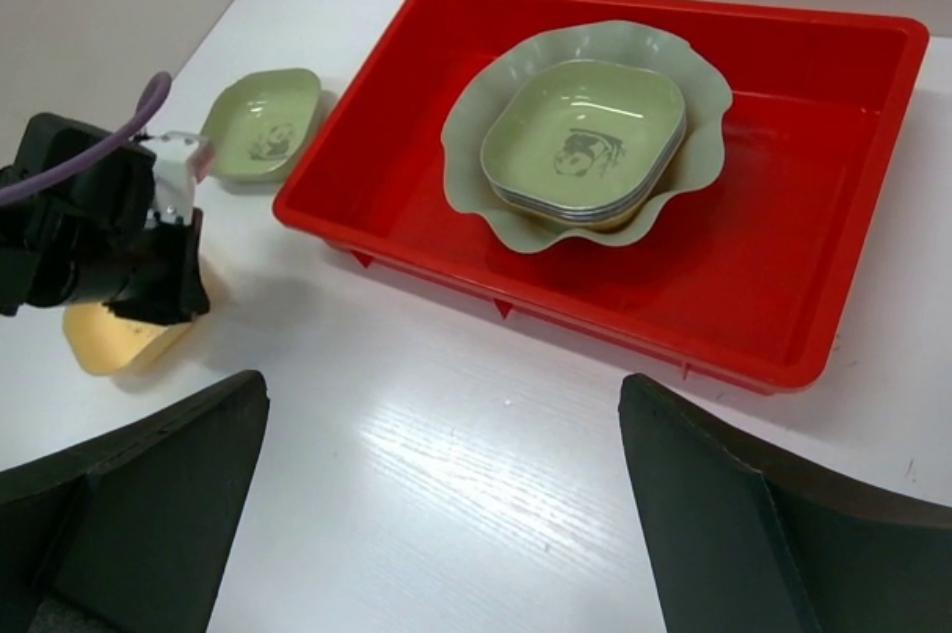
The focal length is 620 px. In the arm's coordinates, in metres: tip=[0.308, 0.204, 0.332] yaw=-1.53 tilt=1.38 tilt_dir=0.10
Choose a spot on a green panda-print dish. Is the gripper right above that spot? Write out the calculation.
Green panda-print dish: pixel (577, 151)
Going straight down, the gripper lands at: (602, 548)
Error right in the image ≈ 0.017 m, ignoring height (the point only appears left of the landing spot because of the viewpoint)
Error up in the image ≈ 0.309 m
Image right, in the arm's axes = (cos(yaw), sin(yaw)) = (cos(-1.53), sin(-1.53)) = (0.041, -0.999)
Image up, in the arm's axes = (-sin(yaw), cos(yaw)) = (0.999, 0.041)
Move = error right × image right + error up × image up = 0.017 × (0.041, -0.999) + 0.309 × (0.999, 0.041) = (0.309, -0.004) m
Target = tip + move = (0.308, 0.204) + (0.309, -0.004) = (0.617, 0.200) m
Length of the move = √(0.309² + (-0.004)²) = 0.309 m
Lined up (within 0.02 m)? 0.309 ≥ 0.02, so no
